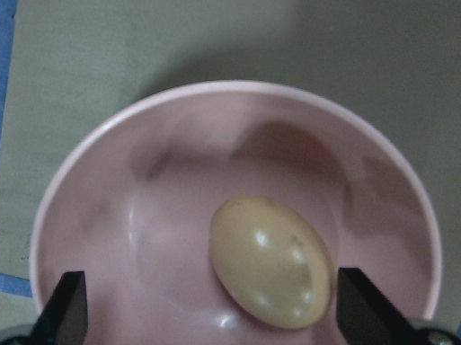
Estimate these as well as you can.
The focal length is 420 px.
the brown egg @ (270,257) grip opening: 5.7 cm
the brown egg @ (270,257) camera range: 15.8 cm
